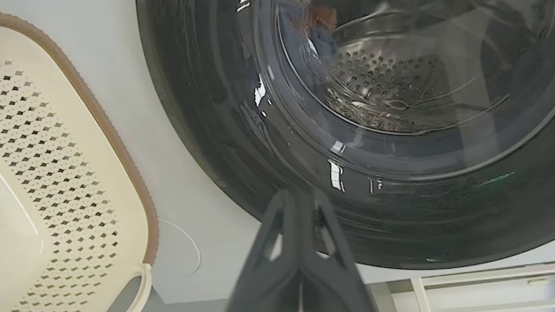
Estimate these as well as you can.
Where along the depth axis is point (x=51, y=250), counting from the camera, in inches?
19.8

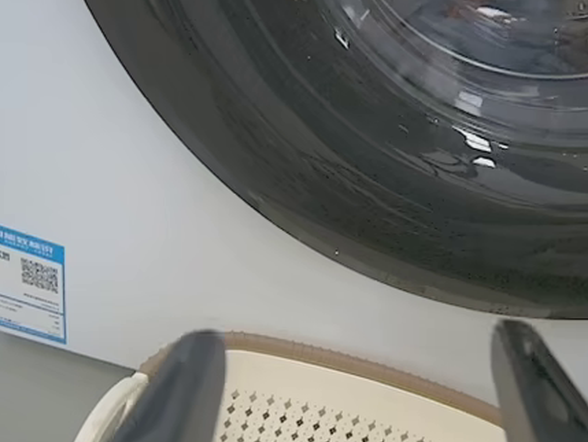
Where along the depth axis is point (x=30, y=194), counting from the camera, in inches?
16.8

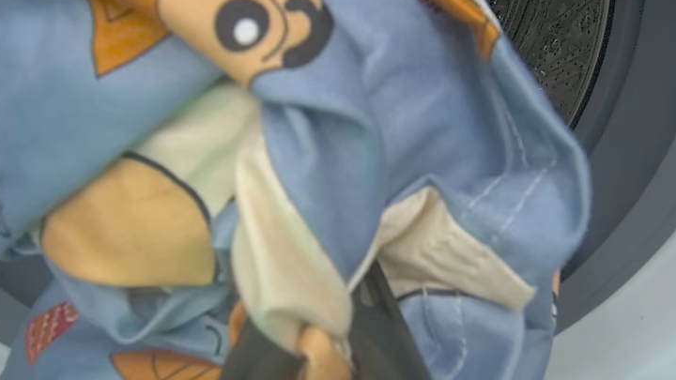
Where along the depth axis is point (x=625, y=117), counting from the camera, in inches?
6.6

